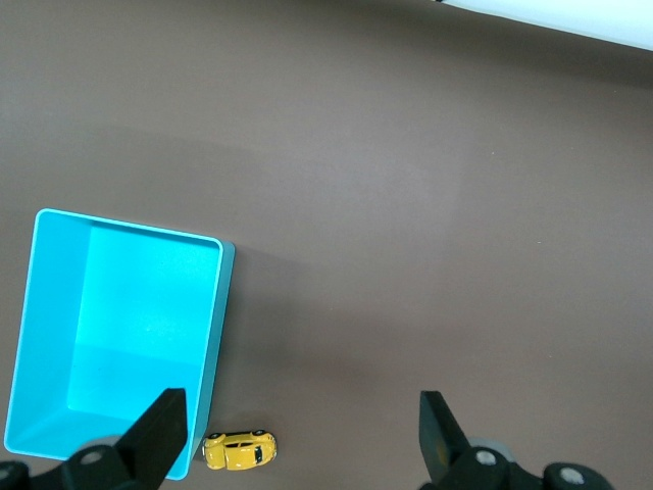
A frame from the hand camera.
the bin at (211, 338) left/right of gripper ... left
the bin at (211, 338) ahead of fingertips along the tool axis ... 368 mm
